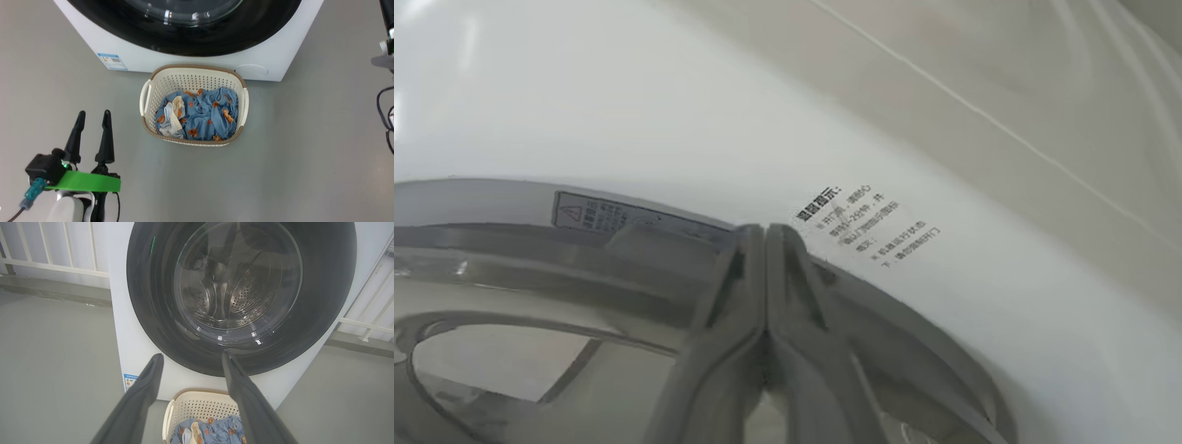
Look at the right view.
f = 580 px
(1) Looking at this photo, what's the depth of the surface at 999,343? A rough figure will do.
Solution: Roughly 25cm from the viewpoint.
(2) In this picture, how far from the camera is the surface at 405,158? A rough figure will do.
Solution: Depth: 22cm.
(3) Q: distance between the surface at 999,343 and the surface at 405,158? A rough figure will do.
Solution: The distance is about 25cm.
